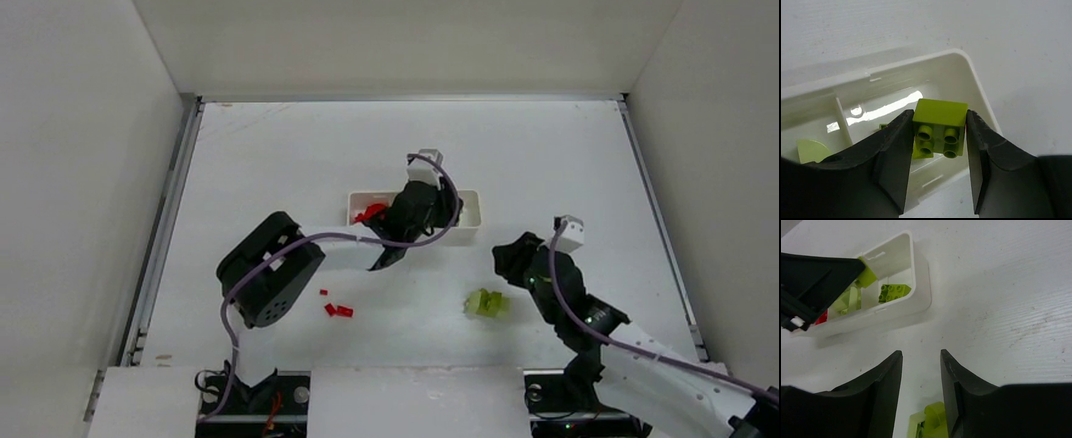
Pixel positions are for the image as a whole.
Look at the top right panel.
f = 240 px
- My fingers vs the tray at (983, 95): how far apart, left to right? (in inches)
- From here, 1.3 inches to the right.
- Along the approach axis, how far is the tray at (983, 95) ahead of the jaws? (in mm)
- 43 millimetres along the approach axis.
